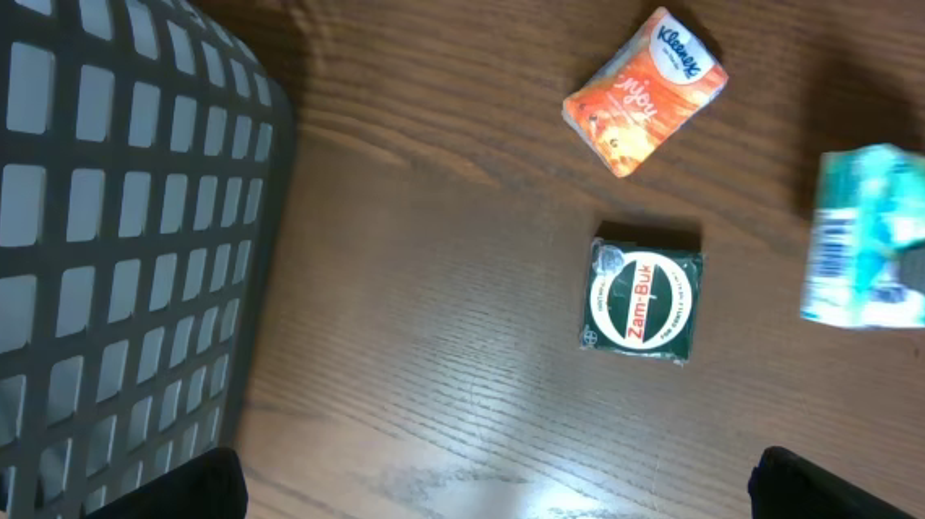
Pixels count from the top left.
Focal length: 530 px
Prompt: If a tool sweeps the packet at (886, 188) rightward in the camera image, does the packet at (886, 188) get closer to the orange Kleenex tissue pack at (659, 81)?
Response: no

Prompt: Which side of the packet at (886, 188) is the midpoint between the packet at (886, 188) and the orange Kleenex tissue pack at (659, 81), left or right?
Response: left

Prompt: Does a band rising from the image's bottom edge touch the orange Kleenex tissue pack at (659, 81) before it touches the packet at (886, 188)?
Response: no

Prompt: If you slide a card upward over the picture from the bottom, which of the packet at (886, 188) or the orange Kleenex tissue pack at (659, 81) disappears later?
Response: the orange Kleenex tissue pack

